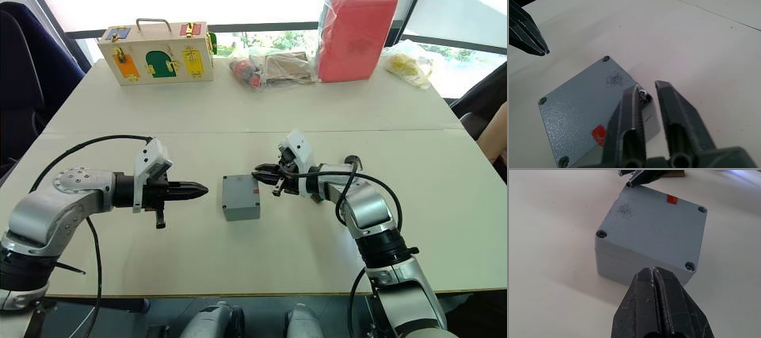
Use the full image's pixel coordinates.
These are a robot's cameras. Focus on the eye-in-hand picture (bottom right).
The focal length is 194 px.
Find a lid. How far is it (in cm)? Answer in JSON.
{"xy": [659, 223], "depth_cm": 14.6}
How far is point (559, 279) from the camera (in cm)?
16.7
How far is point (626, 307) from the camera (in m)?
0.068
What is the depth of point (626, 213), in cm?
14.7
